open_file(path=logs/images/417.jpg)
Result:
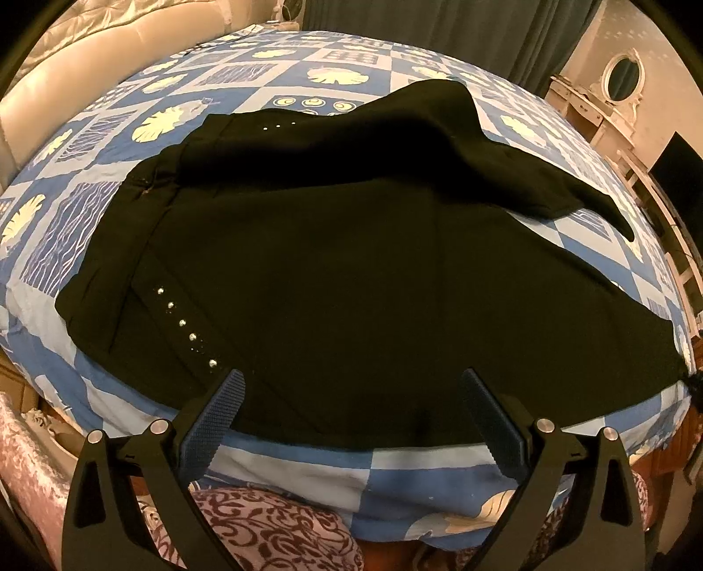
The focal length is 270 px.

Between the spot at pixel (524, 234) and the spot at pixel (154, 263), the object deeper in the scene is the spot at pixel (524, 234).
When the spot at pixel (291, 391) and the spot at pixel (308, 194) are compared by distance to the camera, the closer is the spot at pixel (291, 391).
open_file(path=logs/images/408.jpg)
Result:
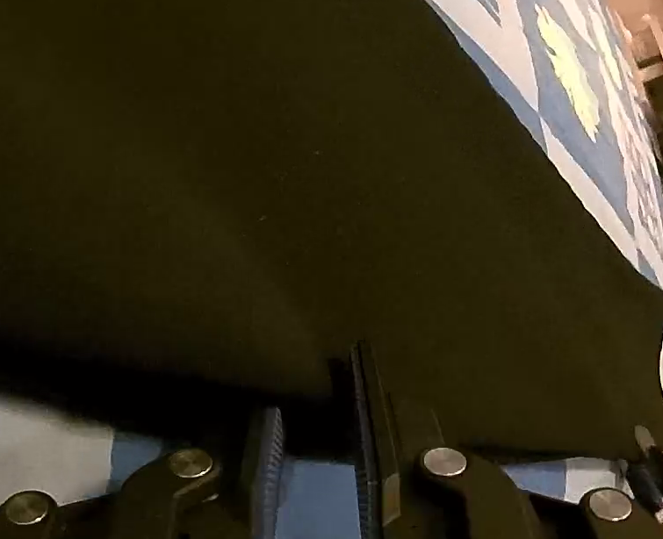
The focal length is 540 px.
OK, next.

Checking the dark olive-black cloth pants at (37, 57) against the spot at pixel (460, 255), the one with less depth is the dark olive-black cloth pants at (37, 57).
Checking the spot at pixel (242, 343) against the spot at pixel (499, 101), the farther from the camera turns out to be the spot at pixel (499, 101).
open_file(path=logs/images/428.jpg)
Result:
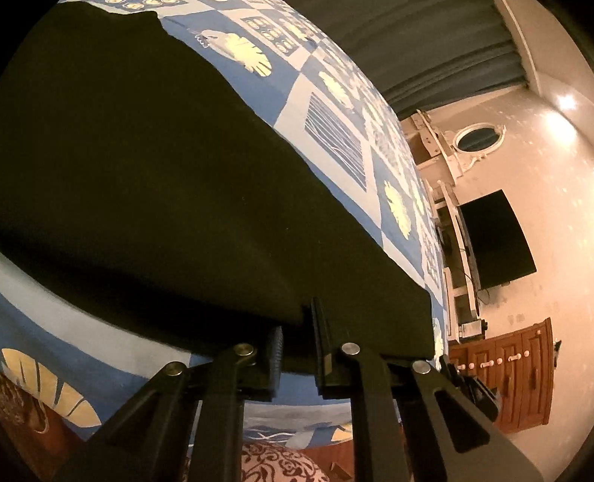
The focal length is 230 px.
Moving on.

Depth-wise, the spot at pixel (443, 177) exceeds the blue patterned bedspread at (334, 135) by 163.6 centimetres.
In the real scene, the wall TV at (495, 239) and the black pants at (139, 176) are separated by 202.7 centimetres, point to point.
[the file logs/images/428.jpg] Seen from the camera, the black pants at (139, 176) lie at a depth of 9.8 centimetres.
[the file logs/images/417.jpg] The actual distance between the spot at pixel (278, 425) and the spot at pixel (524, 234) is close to 27.0 centimetres.
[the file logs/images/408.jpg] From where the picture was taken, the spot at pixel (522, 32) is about 37.1 centimetres away.
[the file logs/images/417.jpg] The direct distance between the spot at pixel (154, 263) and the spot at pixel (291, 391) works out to 12.8 centimetres.
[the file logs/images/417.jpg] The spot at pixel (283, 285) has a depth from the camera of 15.8 centimetres.
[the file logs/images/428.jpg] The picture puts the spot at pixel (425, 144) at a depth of 208.1 centimetres.
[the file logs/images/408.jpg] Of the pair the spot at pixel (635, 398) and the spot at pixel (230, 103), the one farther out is the spot at pixel (635, 398).
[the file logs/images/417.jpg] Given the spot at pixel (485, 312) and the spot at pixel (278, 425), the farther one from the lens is the spot at pixel (485, 312).
